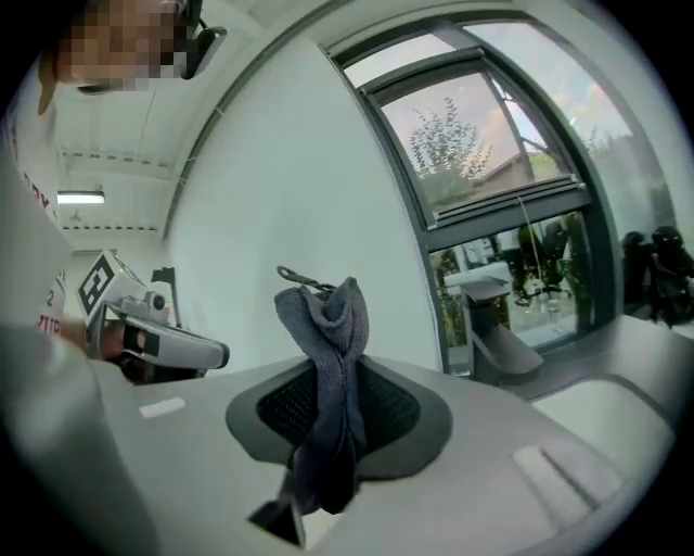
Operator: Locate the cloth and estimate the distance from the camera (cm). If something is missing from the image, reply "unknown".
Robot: 325,325, 9.0 centimeters
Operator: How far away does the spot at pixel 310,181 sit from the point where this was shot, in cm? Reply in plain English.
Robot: Measured from the camera, the spot at pixel 310,181 is 42.7 centimeters away.
